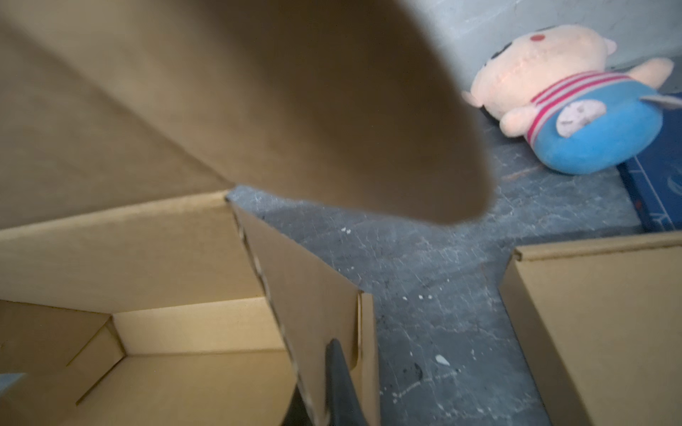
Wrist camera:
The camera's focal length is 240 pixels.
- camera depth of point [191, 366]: 0.226 m
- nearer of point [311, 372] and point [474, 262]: Point [311, 372]
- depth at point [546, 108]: 0.231 m
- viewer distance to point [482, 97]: 0.287 m
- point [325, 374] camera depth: 0.073 m
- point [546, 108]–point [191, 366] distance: 0.411 m
